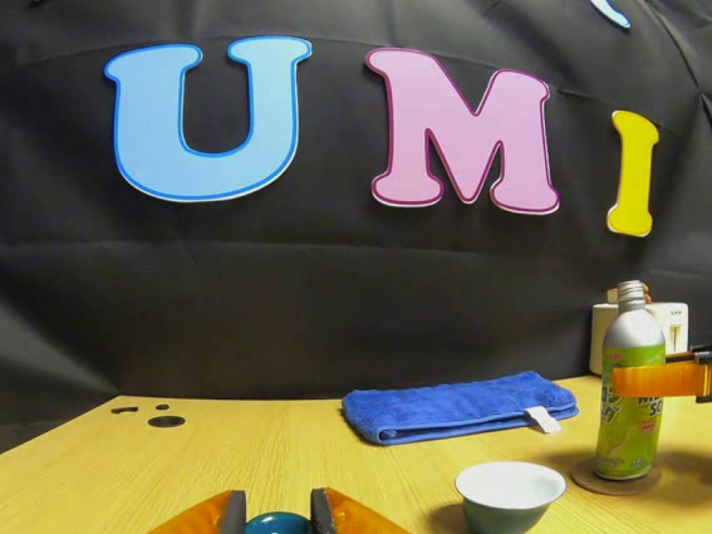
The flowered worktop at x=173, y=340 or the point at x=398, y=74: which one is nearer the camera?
No flowered worktop in view
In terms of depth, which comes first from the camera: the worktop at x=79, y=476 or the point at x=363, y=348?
The worktop at x=79, y=476
